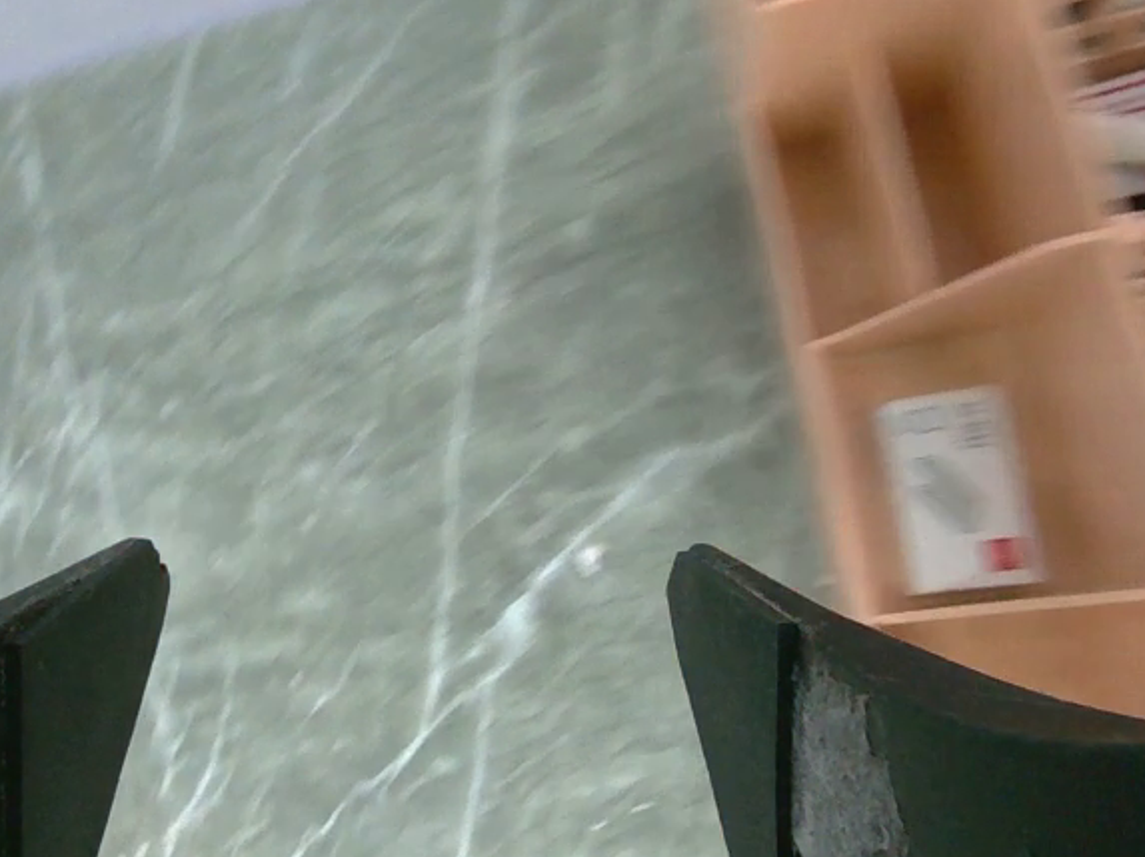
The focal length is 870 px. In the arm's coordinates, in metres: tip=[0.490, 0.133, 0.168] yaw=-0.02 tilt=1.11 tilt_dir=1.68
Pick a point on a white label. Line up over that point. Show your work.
White label: pixel (946, 434)
Spot straight below the gripper: (551, 608)
Gap right in the picture ≈ 0.117 m
Gap up in the picture ≈ 0.044 m
Picture right, in the arm's axes = (cos(yaw), sin(yaw)) = (cos(-0.02), sin(-0.02)) = (1.000, -0.020)
Picture up, in the arm's axes = (-sin(yaw), cos(yaw)) = (0.020, 1.000)
Move = gap right × picture right + gap up × picture up = 0.117 × (1.000, -0.020) + 0.044 × (0.020, 1.000) = (0.118, 0.042) m
Goal = tip + move = (0.490, 0.133) + (0.118, 0.042) = (0.608, 0.175) m
Distance to move = √(0.118² + 0.042²) = 0.125 m
Lined up already (within 0.02 m)? 0.125 ≥ 0.02, so no
